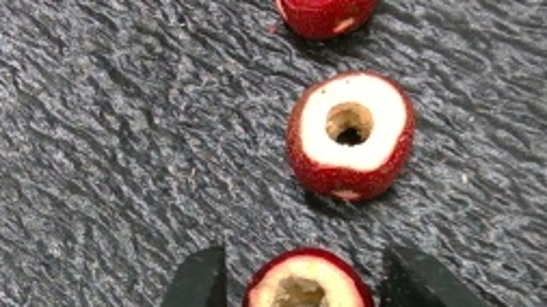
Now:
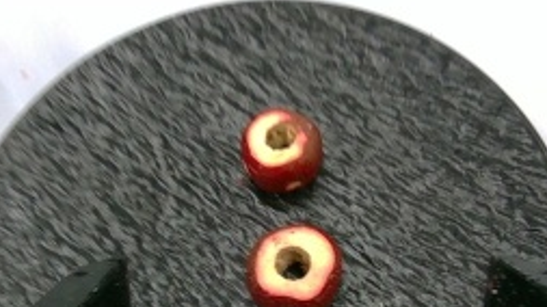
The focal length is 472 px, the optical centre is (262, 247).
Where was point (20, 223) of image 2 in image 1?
[2, 101]
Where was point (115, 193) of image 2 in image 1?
[115, 57]
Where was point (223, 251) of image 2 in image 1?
[255, 122]
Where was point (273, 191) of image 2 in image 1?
[316, 37]
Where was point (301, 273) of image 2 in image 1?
[360, 137]
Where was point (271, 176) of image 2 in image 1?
[314, 8]
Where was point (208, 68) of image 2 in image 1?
out of view
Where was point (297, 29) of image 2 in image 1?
out of view
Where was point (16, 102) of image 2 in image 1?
out of view
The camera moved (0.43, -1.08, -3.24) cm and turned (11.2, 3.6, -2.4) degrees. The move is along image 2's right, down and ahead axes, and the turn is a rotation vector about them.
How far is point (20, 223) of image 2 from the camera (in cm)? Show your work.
In image 1: (2, 101)
Lens distortion: small
Corrected for the turn = (2, 101) rotated by (-11.2, -3.6, 2.4) degrees = (-21, 183)
Parallax in x = -21 - 20 = -41 px
Pixels from centre = -21 - 262 = -283 px
Depth = (focal length * move right - pixels from centre * move ahead) / parallax = (472 * 0.43 - (-283) * (-3.24)) / (-41) = (202.96 - 916.92) / (-41) = -713.96 / (-41) = 17.4 cm
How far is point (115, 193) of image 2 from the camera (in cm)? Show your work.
In image 1: (115, 57)
Lens distortion: small
Corrected for the turn = (115, 57) rotated by (-11.2, -3.6, 2.4) degrees = (97, 149)
Parallax in y = 149 - 193 = -44 px
Pixels from centre = 149 - 247 = -98 px
Depth = (focal length * move down - pixels from centre * move ahead) / parallax = (472 * (-1.08) - (-98) * (-3.24)) / (-44) = (-509.76 - 317.52) / (-44) = -827.28 / (-44) = 18.8 cm
